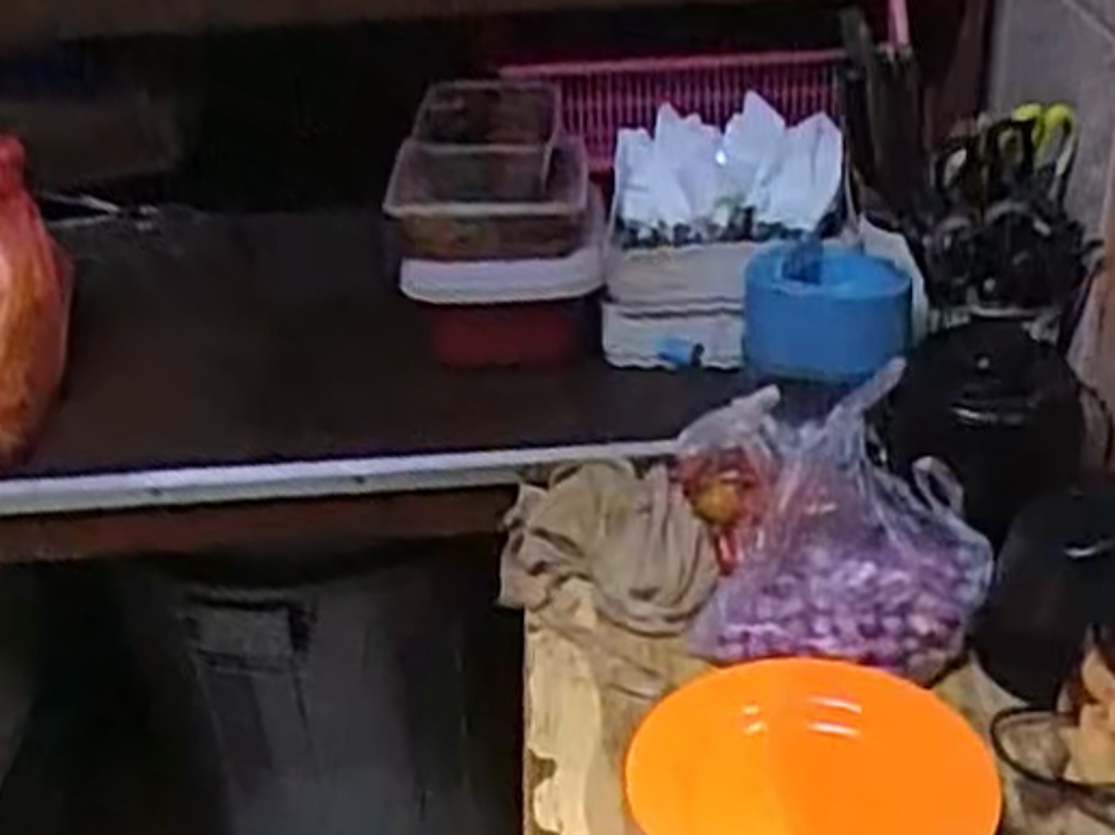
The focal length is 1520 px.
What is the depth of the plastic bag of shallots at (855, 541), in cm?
101.8
